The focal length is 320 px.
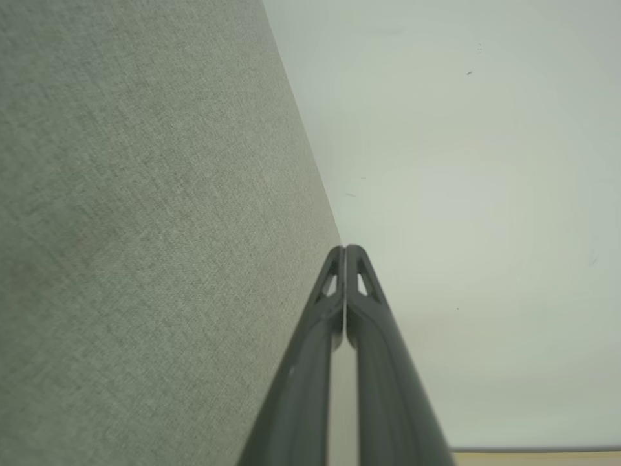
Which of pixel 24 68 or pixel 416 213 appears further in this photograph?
pixel 416 213

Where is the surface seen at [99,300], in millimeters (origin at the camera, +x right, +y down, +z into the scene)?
(-93, 30, 143)

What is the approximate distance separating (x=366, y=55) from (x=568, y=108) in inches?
14.08

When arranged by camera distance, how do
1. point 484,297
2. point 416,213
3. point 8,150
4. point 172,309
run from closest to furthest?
1. point 8,150
2. point 172,309
3. point 416,213
4. point 484,297

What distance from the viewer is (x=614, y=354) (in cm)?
66.2

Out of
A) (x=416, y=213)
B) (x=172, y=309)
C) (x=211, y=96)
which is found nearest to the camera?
(x=172, y=309)

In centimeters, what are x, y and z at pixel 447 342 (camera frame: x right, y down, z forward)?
(39.4, 31.6, 84.3)

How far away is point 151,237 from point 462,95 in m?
0.544

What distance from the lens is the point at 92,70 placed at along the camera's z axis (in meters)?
0.155

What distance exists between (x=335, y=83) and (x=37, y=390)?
1.789 ft

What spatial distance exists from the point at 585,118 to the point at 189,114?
63.2 cm

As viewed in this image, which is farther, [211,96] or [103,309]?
[211,96]

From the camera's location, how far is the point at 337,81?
1.759 feet

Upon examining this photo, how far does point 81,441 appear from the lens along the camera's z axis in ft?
0.420

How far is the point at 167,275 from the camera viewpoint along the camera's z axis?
0.584ft

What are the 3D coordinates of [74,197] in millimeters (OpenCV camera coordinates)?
(-100, -15, 140)

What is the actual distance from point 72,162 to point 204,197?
3.21 inches

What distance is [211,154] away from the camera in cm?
23.1

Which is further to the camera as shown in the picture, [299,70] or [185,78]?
[299,70]

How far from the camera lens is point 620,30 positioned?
0.415 metres

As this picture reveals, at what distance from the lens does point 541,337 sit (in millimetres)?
756

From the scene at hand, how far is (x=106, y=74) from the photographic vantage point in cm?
16.1

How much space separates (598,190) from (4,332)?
0.809 meters
